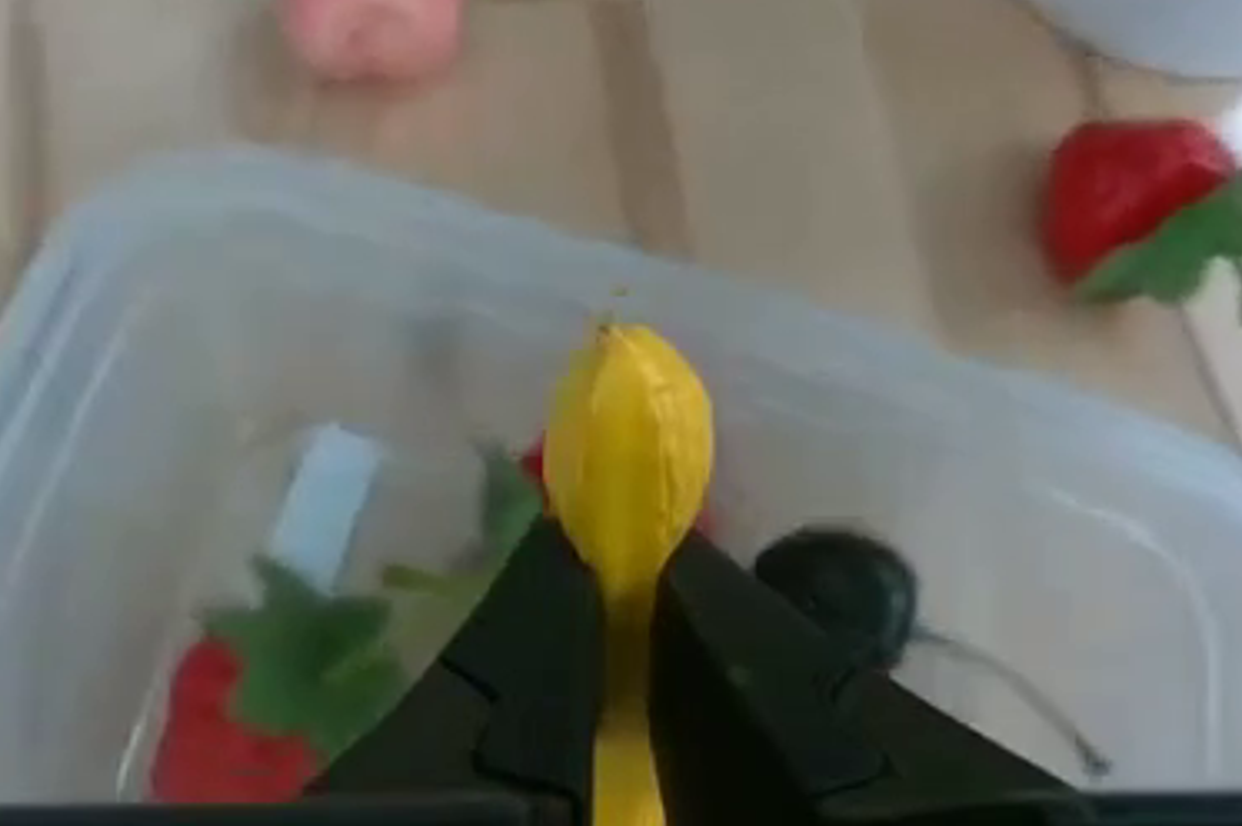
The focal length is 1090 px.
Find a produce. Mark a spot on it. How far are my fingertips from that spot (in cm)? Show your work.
Where the fingertips would meet: pixel (642, 573), depth ≈ 10.9 cm
Produce: pixel (1153, 194), depth ≈ 19.1 cm
Forward = object depth − fingertip depth = 19.1 − 10.9 = 8.2 cm
Right of the fingertips ≈ 9.9 cm
Down from the fingertips ≈ -5.3 cm
Distance = √(forward² + right² + down²) = √(8.2² + 9.9² + (-5.3)²) = 13.9 cm
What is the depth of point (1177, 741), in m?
0.147
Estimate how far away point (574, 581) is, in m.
0.090
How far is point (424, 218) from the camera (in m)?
0.143
